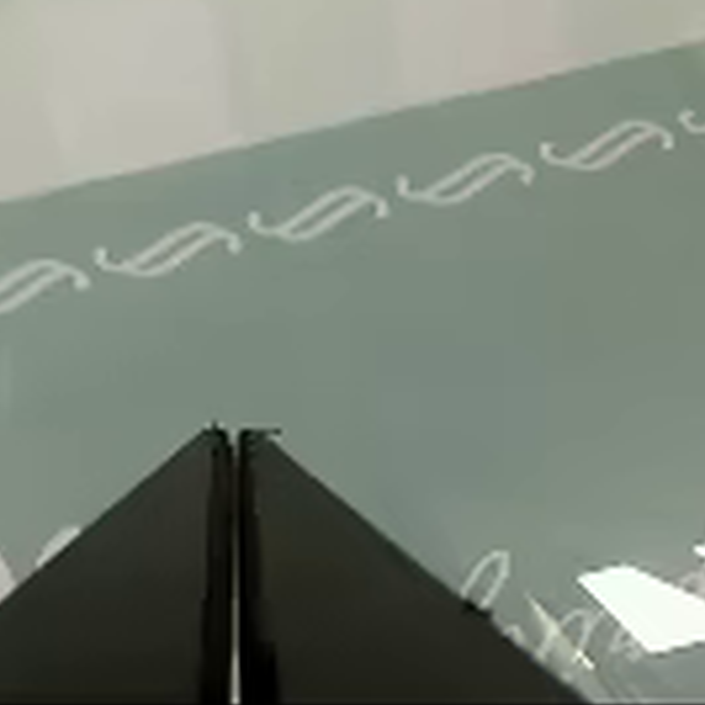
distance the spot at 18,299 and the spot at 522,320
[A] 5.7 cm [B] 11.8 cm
[B]
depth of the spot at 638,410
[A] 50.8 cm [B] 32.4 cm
[B]
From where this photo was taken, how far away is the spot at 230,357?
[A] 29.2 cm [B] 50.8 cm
[A]
